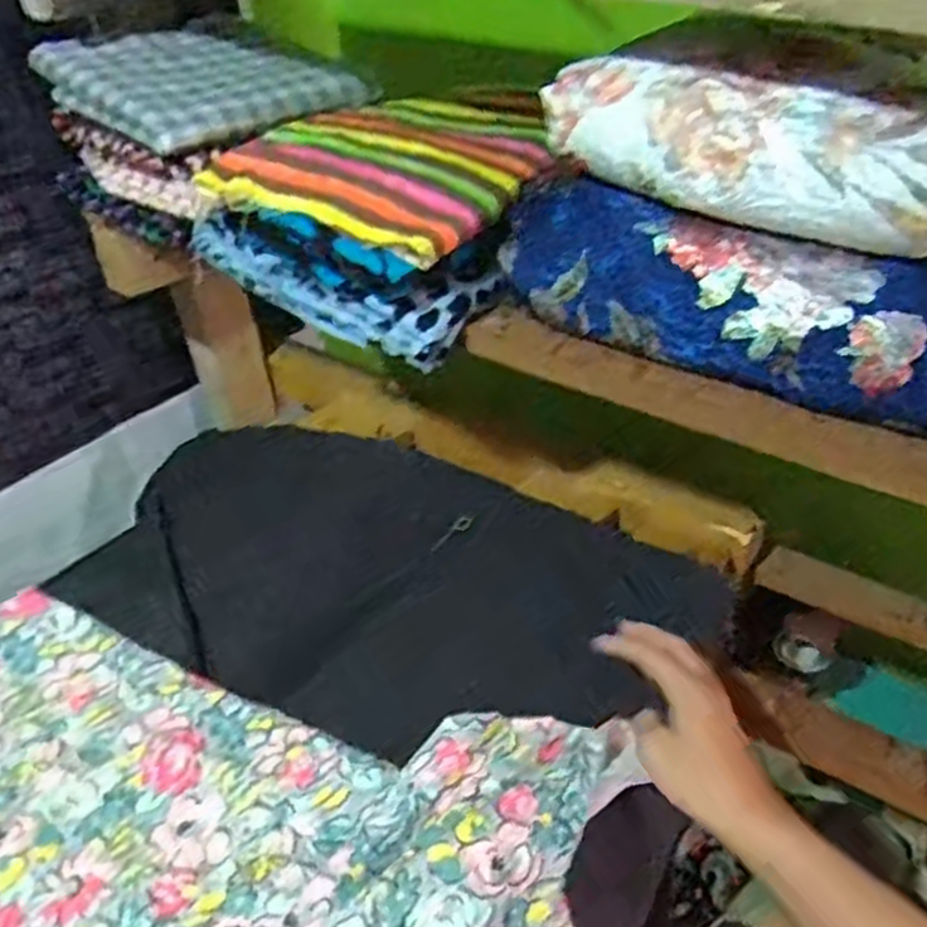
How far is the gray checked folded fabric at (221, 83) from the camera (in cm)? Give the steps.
Opposite edges: (55, 102), (356, 74)
Physical size ≈ 23.5 cm
Size in the image = sqrt((356 - 55)^2 + (102 - 74)^2) = 302 px
Focal length ≈ 890 px
Distance from the camera = focal length * physical size / size in the image = 890 * 23.5 / 302 = 69.3 cm
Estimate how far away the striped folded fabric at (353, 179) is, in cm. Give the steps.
Opposite edges: (199, 186), (545, 119)
Physical size ≈ 25.3 cm
Size in the image = sqrt((545 - 199)^2 + (186 - 119)^2) = 352 px
Distance from the camera = focal length * physical size / size in the image = 890 * 25.3 / 352 = 64.0 cm
